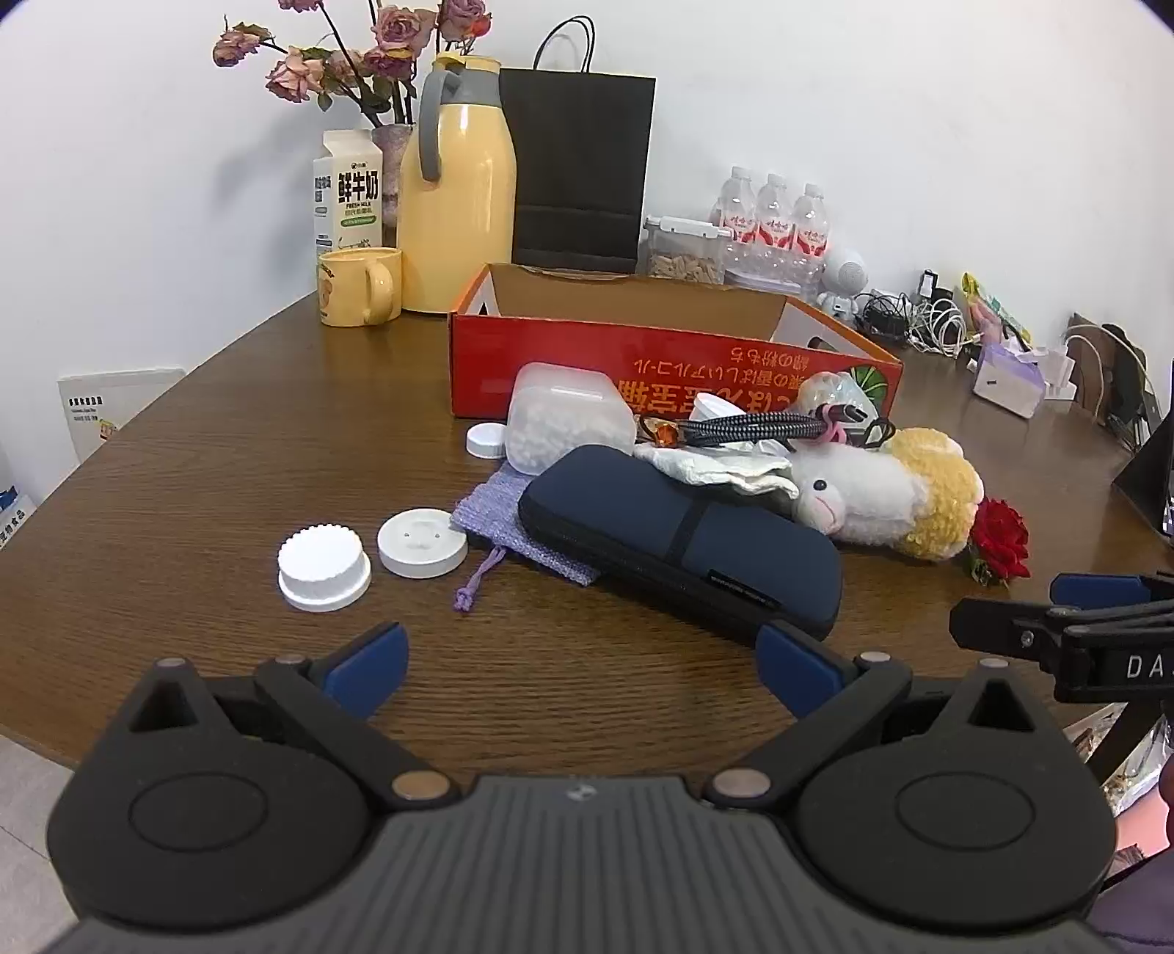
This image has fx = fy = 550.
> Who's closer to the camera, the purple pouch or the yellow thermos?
purple pouch
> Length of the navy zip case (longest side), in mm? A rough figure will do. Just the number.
138
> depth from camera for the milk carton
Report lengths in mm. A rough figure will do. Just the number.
570
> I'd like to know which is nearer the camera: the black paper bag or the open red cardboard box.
open red cardboard box
